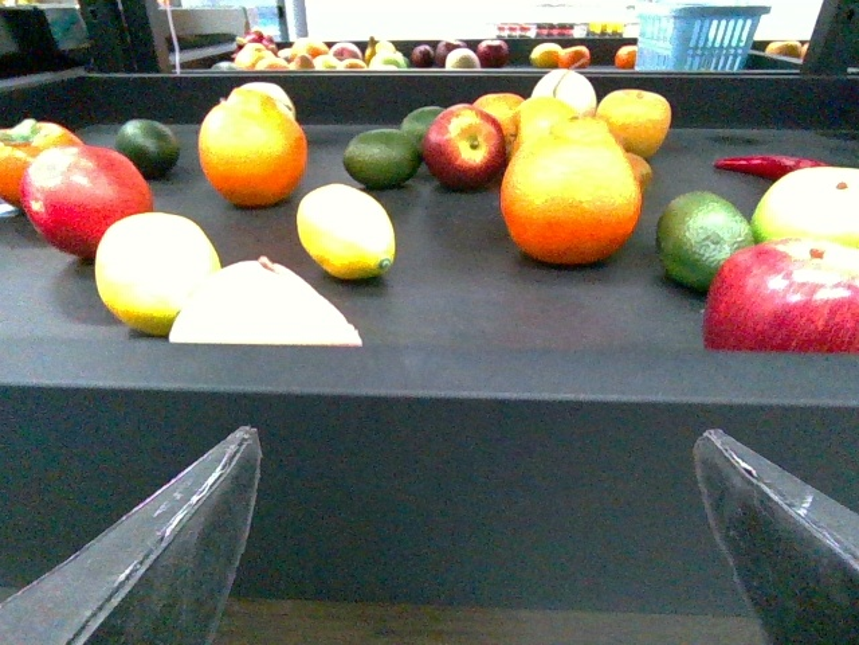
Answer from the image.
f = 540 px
<question>What's the actual width across the lemon at (346, 229)?</question>
<answer>Approx. 66 millimeters.</answer>
<question>which one closer to camera, the rounder yellow fruit at (156, 269) or the lemon at (346, 229)?</question>
<answer>The rounder yellow fruit.</answer>
<question>How far off is the red fruit at (75, 200) from whoever took this picture?</question>
<answer>Approx. 361 millimeters.</answer>
<question>From the lemon at (346, 229), how far is the rounder yellow fruit at (156, 269)?</question>
<answer>Approx. 114 millimeters.</answer>
